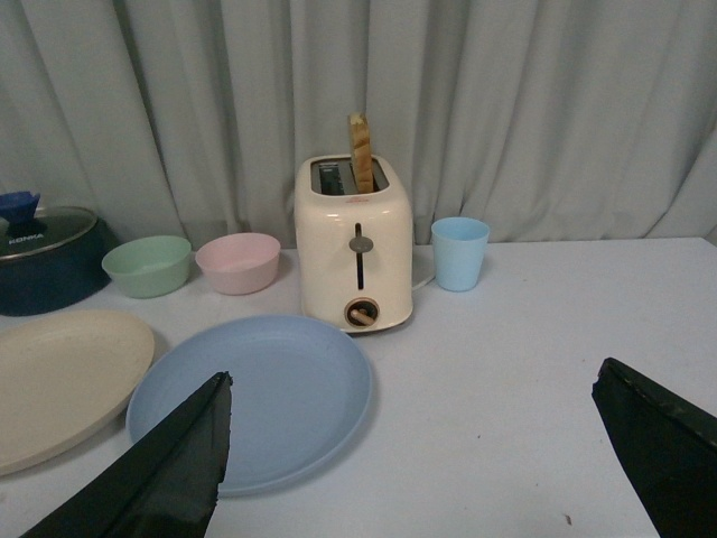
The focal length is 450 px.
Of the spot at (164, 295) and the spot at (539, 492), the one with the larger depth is the spot at (164, 295).
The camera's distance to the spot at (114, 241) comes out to 694 millimetres.
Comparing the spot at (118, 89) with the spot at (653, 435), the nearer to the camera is the spot at (653, 435).
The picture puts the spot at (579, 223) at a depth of 716 millimetres.
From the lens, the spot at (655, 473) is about 82 millimetres away.
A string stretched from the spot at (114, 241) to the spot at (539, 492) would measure 667 millimetres.
